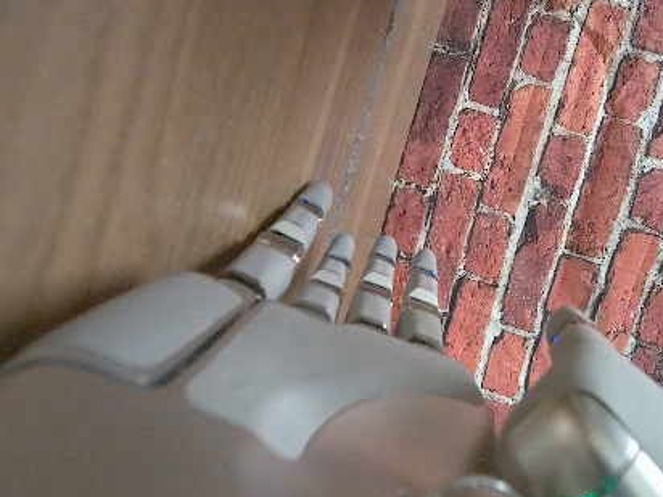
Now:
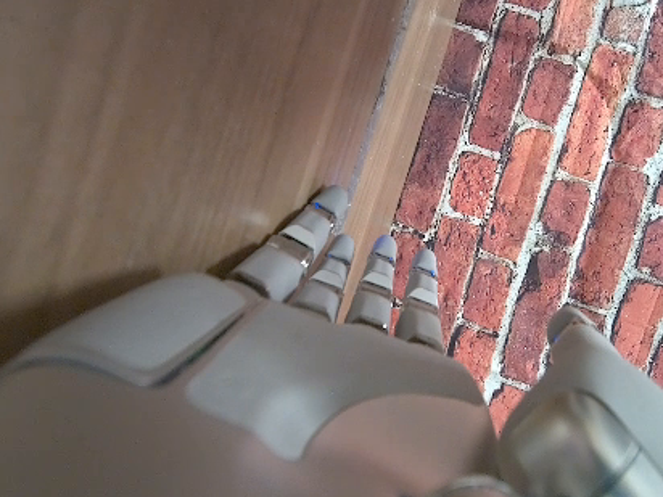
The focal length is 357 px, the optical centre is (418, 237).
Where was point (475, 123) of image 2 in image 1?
[474, 80]
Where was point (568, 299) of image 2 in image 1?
[564, 251]
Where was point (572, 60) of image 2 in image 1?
[568, 15]
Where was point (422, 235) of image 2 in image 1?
[424, 190]
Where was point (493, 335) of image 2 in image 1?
[493, 285]
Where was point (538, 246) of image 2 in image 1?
[536, 200]
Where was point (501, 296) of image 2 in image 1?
[500, 248]
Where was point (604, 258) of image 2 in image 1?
[599, 209]
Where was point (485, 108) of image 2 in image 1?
[484, 65]
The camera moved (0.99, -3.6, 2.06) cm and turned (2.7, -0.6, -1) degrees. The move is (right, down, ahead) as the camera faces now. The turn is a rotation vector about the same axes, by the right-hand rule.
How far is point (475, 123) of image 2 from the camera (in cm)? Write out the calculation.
In image 1: (474, 80)
Lens distortion: small, but non-square pixels can throw off triangulation
Depth ≈ 52.2 cm
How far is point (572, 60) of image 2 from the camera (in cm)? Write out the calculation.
In image 1: (568, 15)
Lens distortion: small, but non-square pixels can throw off triangulation
Depth ≈ 51.7 cm
